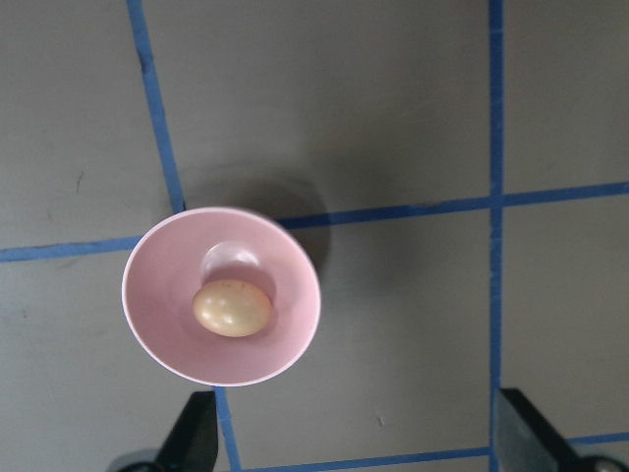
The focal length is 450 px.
**Question:** I want to know how far the spot at pixel (21, 96) is from the egg at (233, 308). (in cm)
**Answer:** Looks like 21.6 centimetres.

**Question:** From this vantage point, how far off is the egg at (233, 308) (cm)?
**Answer:** 34.6 centimetres, roughly.

**Question:** How much distance separates the camera from the spot at pixel (362, 326) (cm)?
**Answer:** Maybe 38.5 centimetres.

**Question:** What's the length of the vector from the spot at pixel (457, 51) to the spot at pixel (399, 113) (cm)?
**Answer:** Looks like 5.7 centimetres.

**Question:** Give the depth of the spot at pixel (440, 397) relative to the camera. (in cm)
**Answer:** I'd estimate 40.8 centimetres.

